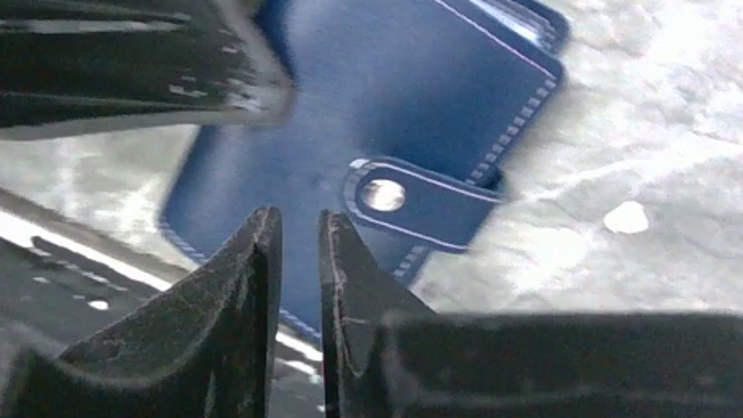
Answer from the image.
Is the gripper going to be short of the dark navy folding card holder at column 415, row 45 even after moving 70 mm in the direction it points? True or false?
False
How far forward must the end effector still travel before its fingertips draw even with the strap at column 410, row 201 in millimetres? Digits only.
26
How far is the dark navy folding card holder at column 415, row 45 laterally from where the fingertips are in millimetres?
right 28
The strap at column 410, row 201, left of the hand or right of it?
right
